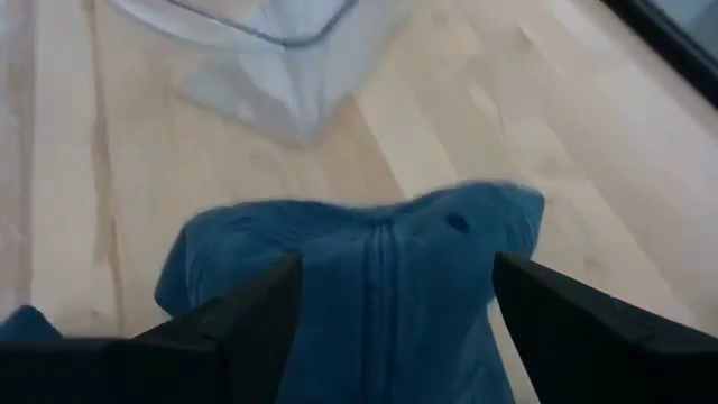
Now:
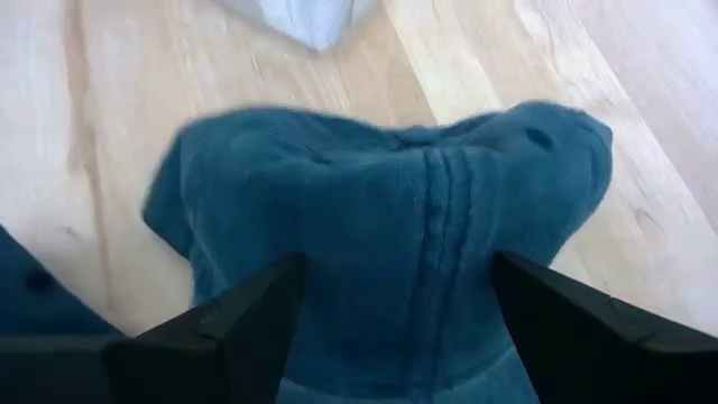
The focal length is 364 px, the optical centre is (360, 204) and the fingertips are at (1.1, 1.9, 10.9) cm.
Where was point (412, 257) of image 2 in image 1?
[357, 327]
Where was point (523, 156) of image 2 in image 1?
[441, 241]
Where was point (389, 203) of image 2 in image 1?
[337, 286]
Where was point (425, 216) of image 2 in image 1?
[364, 294]
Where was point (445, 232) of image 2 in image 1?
[381, 306]
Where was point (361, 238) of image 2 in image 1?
[321, 312]
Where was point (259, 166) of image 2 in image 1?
[245, 259]
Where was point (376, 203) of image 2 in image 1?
[328, 286]
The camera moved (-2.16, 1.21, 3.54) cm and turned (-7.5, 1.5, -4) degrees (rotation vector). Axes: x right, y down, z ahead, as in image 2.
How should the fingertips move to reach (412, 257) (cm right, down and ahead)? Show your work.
Match in image 1: (357, 327)
Lens distortion: small
Without the rotation = (357, 327) rotated by (7.5, -1.5, 4) degrees = (341, 275)
Parallax in x = 341 − 412 = -71 px
Pixels from centre = 341 − 360 = -19 px
Depth = (focal length × move right − pixels from centre × move ahead) ÷ parallax = (364 × (-2.16) − (-19) × 3.54) ÷ (-71) = (-786.24 − (-67.26)) ÷ (-71) = -718.98 ÷ (-71) = 10.1 cm
Right of the camera = (x − centre x) × depth ÷ focal length = (412 − 360) × 10.1 ÷ 364 = 1.4 cm
Down from the camera = (y − centre y) × depth ÷ focal length = (257 − 204) × 10.1 ÷ 364 = 1.5 cm
From the fingertips = (right, down, depth) − fingertips = (1.4, 1.5, 10.1) − (1.1, 1.9, 10.9) = (0.3, -0.4, -0.8) cm
If I closed now, would that point be between the fingertips? yes
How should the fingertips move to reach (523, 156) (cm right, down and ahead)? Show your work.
Match in image 1: (441, 241)
Lens distortion: small
Without the rotation = (441, 241) rotated by (7.5, -1.5, 4) degrees = (430, 198)
Parallax in x = 430 − 523 = -93 px
Pixels from centre = 430 − 360 = 70 px
Depth = (focal length × move right − pixels from centre × move ahead) ÷ parallax = (364 × (-2.16) − 70 × 3.54) ÷ (-93) = (-786.24 − 247.8) ÷ (-93) = -1034.04 ÷ (-93) = 11.1 cm
Right of the camera = (x − centre x) × depth ÷ focal length = (523 − 360) × 11.1 ÷ 364 = 5.0 cm
Down from the camera = (y − centre y) × depth ÷ focal length = (156 − 204) × 11.1 ÷ 364 = -1.5 cm
From the fingertips = (right, down, depth) − fingertips = (5.0, -1.5, 11.1) − (1.1, 1.9, 10.9) = (3.9, -3.4, 0.2) cm
If I closed now, would that point be between the fingertips? no
